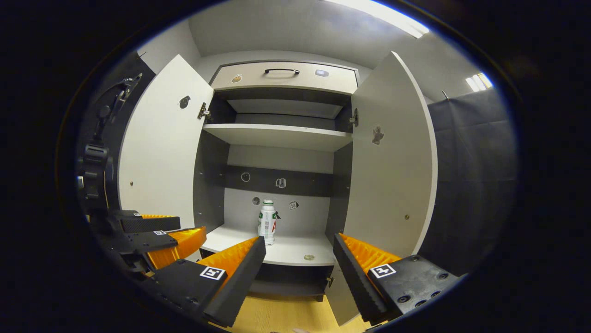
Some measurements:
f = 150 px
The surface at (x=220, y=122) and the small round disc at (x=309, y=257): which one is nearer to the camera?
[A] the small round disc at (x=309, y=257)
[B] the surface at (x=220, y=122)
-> [A]
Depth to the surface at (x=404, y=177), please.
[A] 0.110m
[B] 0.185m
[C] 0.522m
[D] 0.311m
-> [B]
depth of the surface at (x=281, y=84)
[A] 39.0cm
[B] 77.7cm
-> [A]
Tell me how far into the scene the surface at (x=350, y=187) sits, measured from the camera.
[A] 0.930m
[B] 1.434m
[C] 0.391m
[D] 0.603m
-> [C]
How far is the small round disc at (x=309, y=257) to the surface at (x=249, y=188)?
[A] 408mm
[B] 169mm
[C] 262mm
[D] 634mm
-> [A]
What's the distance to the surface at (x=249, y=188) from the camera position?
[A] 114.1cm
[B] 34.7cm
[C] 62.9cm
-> [C]
